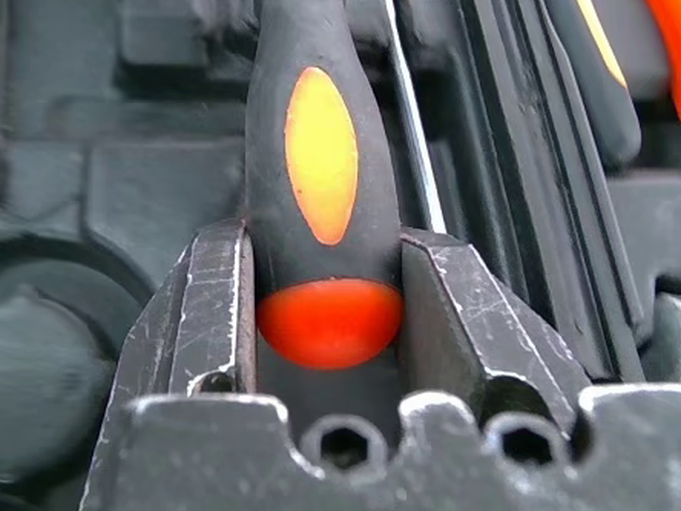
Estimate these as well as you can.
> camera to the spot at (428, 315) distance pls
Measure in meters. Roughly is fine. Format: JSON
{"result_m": 0.08}
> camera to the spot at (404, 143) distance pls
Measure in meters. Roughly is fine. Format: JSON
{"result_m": 0.15}
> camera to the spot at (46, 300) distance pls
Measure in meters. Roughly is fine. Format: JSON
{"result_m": 0.11}
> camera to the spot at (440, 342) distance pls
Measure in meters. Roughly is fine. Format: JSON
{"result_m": 0.08}
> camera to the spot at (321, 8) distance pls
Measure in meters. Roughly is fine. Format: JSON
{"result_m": 0.11}
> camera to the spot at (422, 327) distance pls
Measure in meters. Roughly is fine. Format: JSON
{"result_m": 0.09}
